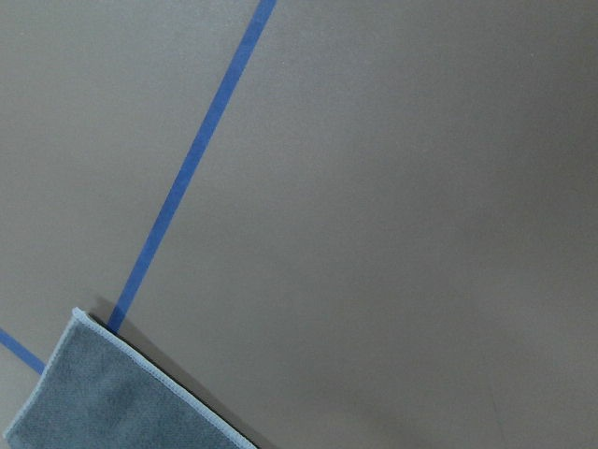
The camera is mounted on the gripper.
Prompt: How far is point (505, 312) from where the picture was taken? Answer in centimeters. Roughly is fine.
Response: That's 23 cm.

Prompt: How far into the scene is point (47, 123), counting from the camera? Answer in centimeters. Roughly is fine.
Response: It's roughly 31 cm from the lens.

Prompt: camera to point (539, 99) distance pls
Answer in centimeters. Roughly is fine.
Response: Looks like 22 cm.

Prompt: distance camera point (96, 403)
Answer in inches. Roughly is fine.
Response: I'd say 12 in.

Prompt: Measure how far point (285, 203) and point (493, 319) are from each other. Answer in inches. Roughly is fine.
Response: Best guess: 5 in.

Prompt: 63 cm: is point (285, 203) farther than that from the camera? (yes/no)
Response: no

